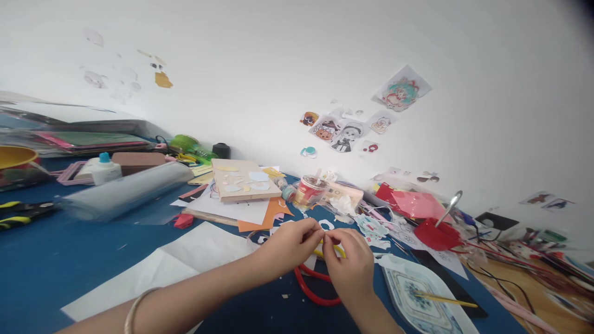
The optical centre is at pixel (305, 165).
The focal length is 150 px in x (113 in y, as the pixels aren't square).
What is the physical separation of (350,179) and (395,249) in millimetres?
352

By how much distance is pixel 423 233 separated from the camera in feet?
1.641

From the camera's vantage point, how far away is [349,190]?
0.506 m

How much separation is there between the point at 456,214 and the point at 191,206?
0.965 metres

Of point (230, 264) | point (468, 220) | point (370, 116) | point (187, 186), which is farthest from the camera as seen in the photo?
point (468, 220)

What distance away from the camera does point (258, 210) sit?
35.5 cm

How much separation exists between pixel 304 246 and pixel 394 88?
2.061ft

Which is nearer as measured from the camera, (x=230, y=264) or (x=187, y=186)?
(x=230, y=264)

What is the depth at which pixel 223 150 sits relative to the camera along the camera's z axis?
1.994 ft

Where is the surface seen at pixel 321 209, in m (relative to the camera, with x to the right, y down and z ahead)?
(0.052, 0.191, 0.486)

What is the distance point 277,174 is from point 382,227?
0.434 m

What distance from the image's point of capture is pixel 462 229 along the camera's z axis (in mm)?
474

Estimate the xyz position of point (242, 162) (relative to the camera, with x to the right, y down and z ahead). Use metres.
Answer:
(-0.213, -0.017, 0.495)

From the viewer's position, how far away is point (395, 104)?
50.6 centimetres

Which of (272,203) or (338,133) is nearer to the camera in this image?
(272,203)

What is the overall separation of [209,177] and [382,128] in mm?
629

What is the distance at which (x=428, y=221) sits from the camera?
0.498 meters

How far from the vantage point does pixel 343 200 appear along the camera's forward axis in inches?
18.96

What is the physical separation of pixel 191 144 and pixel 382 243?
0.809 meters

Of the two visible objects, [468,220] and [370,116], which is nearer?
[370,116]

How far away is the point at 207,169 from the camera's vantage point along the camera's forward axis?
533mm

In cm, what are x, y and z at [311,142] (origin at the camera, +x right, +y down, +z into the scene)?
(2.3, -12.8, 60.5)

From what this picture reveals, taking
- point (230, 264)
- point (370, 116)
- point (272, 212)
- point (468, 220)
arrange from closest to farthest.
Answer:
point (230, 264), point (272, 212), point (370, 116), point (468, 220)
